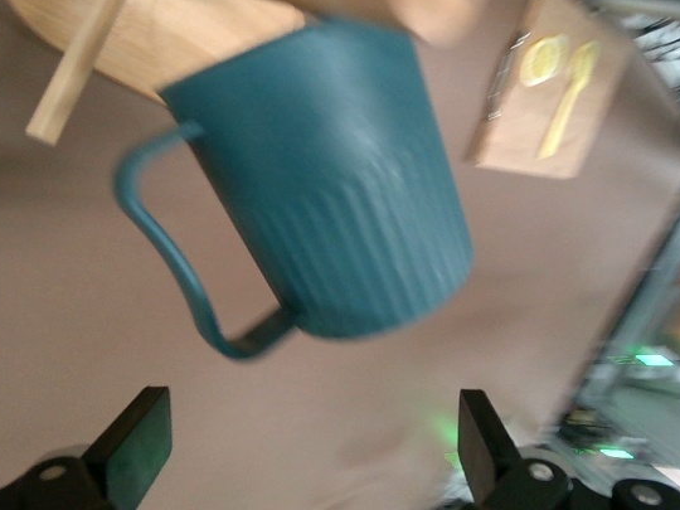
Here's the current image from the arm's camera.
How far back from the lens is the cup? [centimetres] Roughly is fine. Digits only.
14
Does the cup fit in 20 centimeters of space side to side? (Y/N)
Y.
